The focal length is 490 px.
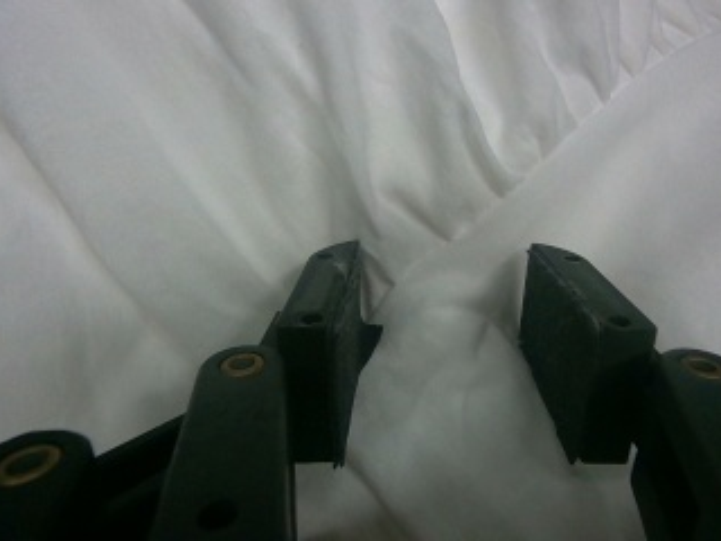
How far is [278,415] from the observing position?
65mm

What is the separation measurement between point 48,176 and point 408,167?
9.3cm

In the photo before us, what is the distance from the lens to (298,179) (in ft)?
0.449

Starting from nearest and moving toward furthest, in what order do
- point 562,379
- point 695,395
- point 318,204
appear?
point 695,395 < point 562,379 < point 318,204

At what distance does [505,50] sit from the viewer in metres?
0.169

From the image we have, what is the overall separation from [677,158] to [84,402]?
7.40 inches

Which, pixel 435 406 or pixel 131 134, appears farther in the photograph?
pixel 131 134

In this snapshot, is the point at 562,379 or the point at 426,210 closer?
the point at 562,379

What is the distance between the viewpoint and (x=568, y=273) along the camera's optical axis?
0.300 ft

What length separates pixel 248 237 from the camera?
126 millimetres

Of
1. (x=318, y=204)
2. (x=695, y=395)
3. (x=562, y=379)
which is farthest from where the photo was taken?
(x=318, y=204)

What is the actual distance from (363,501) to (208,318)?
0.171 ft

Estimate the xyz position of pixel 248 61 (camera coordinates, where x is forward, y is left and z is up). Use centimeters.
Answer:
(14.9, 3.3, 6.2)

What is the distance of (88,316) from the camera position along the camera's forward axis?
0.113m

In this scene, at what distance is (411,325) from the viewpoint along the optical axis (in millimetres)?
122

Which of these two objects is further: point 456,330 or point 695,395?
point 456,330

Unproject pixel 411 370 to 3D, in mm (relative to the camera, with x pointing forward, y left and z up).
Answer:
(114, -12, -24)

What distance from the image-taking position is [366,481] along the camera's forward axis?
3.82 inches

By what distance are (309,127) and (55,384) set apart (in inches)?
3.53

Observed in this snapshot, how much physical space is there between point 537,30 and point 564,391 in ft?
0.468

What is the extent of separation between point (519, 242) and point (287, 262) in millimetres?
66

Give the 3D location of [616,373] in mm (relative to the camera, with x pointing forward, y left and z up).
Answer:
(72, -39, -16)

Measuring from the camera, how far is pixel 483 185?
0.148 metres
